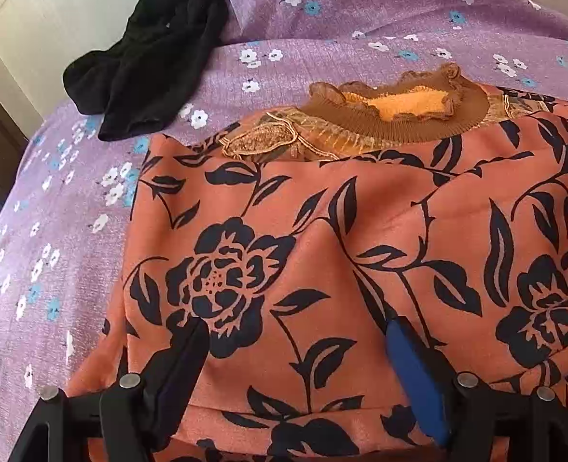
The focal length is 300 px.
Along the camera's viewing axis, the spot at pixel (x=283, y=408) is 99 millimetres out.
The image puts the purple flowered bed cover at (x=344, y=8) at a depth of 312 millimetres.
Of the spot at pixel (x=281, y=118) and the spot at pixel (x=343, y=180), the one sitting further away is the spot at pixel (x=281, y=118).
The spot at pixel (x=81, y=131) lies at roughly 374 millimetres from the camera.
